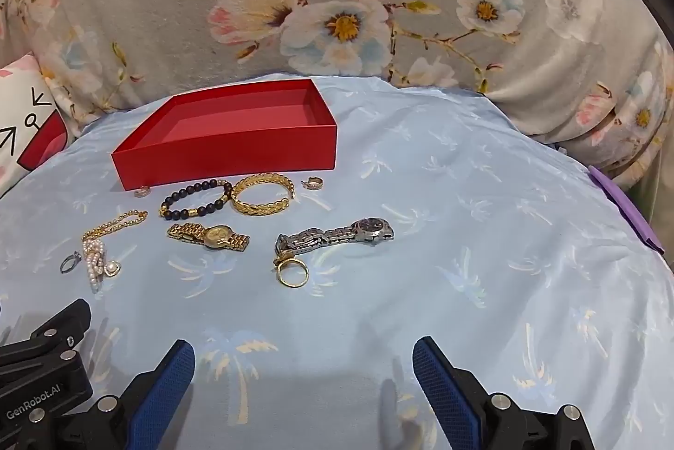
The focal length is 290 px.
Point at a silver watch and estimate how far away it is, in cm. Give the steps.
Location: (371, 230)
Edges: (275, 247), (391, 227)
Span in the image = √((391 − 275)² + (247 − 227)²) = 118 px
Real span ≈ 8.6 cm
Distance from the camera = focal length × real span ÷ span in the image = 290 × 8.6 ÷ 118 = 21.1 cm
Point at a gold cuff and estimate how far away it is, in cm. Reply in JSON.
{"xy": [262, 178], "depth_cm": 26.6}
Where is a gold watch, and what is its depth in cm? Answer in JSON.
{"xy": [218, 236], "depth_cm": 20.1}
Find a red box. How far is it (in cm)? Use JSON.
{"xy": [177, 146], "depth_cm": 24.3}
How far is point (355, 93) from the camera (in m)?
0.433
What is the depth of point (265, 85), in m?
0.402
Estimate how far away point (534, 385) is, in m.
0.117
